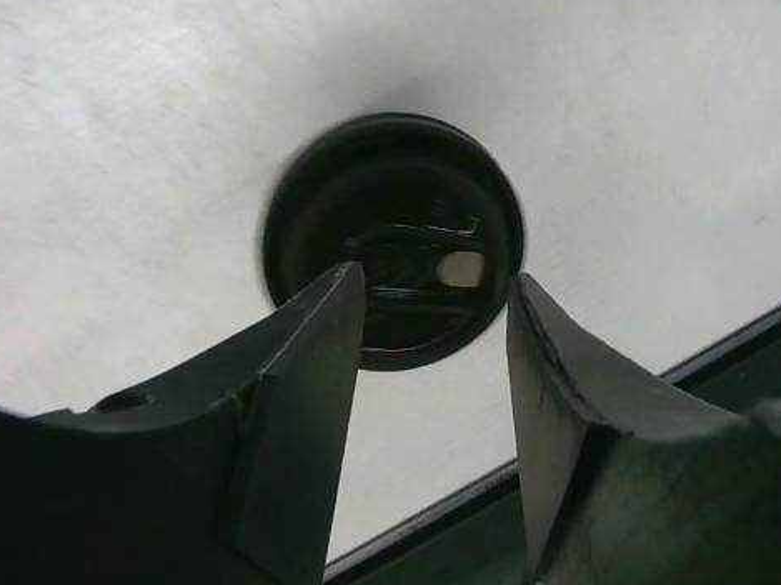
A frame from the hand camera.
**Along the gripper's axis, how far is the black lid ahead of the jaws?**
49 millimetres

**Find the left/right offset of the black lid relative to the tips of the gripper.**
13 millimetres to the left

